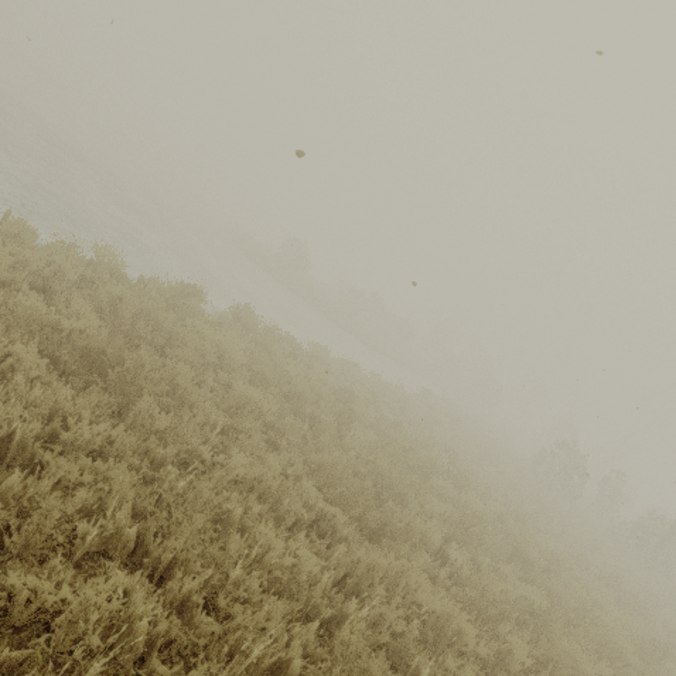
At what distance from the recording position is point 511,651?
5046mm

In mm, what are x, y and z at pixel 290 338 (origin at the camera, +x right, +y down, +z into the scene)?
(-1248, 52, 12250)

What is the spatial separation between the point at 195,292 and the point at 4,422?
6.37m

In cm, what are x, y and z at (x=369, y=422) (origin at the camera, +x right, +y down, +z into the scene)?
(79, 206, 1082)

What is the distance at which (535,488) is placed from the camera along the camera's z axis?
697 inches

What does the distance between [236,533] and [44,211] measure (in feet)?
31.2

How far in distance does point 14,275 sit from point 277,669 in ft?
17.6

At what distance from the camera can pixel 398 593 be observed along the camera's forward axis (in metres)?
4.74

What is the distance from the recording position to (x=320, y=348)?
1341 centimetres

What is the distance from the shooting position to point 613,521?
77.4ft

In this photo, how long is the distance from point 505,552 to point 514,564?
1.09 m

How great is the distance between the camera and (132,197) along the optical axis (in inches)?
794

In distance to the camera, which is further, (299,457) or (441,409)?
(441,409)

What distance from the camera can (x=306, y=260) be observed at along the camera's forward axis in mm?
33401

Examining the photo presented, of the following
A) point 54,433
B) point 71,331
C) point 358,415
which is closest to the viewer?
point 54,433

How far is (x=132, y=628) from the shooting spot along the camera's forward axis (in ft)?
9.05

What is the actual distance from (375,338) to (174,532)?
28.7 m

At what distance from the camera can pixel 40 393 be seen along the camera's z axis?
158 inches

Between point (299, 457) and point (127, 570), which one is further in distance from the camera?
point (299, 457)

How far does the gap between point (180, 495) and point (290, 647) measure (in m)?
1.58

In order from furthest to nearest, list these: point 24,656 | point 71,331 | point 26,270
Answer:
point 26,270 > point 71,331 > point 24,656

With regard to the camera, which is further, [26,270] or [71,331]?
[26,270]
